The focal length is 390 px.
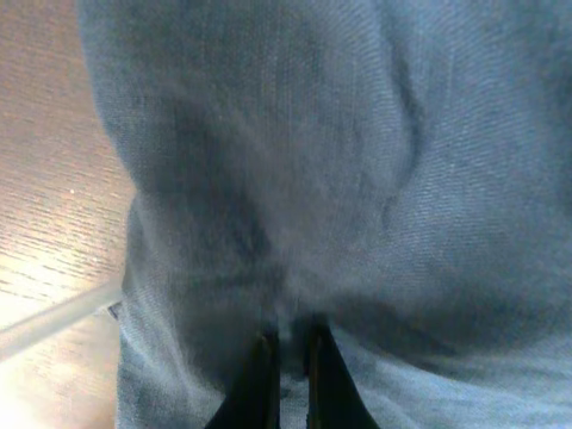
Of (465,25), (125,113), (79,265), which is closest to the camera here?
(465,25)

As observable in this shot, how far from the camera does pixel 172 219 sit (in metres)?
0.126

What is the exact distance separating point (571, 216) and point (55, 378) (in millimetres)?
209

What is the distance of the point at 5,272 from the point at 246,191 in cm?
12.1

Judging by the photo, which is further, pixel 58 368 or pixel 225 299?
pixel 58 368

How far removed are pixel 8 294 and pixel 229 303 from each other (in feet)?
0.367

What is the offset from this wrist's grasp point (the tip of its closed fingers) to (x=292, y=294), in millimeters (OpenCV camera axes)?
(4, -8, 31)

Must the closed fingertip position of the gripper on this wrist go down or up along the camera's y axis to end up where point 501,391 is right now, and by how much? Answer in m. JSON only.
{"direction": "down", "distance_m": 0.021}

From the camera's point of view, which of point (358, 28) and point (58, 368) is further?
point (58, 368)

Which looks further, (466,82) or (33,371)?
(33,371)

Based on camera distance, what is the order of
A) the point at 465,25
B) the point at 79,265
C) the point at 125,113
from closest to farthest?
the point at 465,25
the point at 125,113
the point at 79,265

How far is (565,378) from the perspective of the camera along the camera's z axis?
117 mm

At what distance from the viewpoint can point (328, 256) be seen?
0.125 metres

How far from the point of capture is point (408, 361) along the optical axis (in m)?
0.122

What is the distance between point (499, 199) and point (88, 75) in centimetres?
13.8

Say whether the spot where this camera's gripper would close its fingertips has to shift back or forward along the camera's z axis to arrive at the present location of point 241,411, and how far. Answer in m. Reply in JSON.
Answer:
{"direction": "back", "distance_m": 0.035}

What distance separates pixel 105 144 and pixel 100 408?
0.119m

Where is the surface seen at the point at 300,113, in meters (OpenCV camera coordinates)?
(0.004, -0.030, 0.116)

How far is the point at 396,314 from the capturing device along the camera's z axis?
0.402 feet

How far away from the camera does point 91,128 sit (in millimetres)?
138

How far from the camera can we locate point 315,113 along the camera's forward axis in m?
0.116

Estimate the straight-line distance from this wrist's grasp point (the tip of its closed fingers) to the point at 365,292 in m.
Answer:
0.041

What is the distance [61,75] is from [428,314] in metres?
0.149

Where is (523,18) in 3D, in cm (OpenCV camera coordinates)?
(6.2, -5.1, 10.2)

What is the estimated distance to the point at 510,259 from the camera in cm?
11.3

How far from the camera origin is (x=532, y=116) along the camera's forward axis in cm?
10.7

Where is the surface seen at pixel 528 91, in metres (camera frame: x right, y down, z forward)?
(0.066, -0.034, 0.106)
